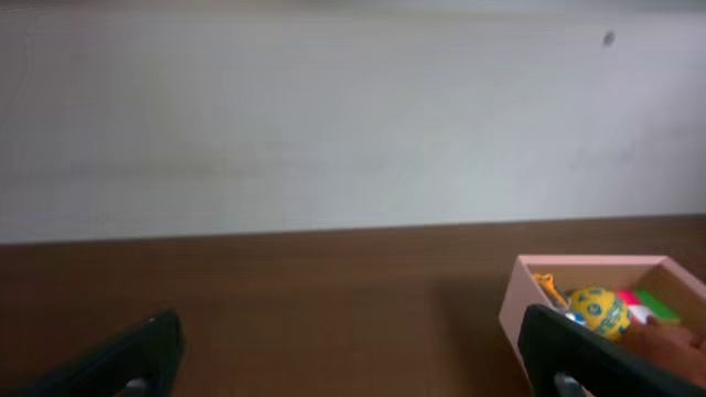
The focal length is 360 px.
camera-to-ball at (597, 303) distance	16.2 inches
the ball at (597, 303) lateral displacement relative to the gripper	11.1 inches right
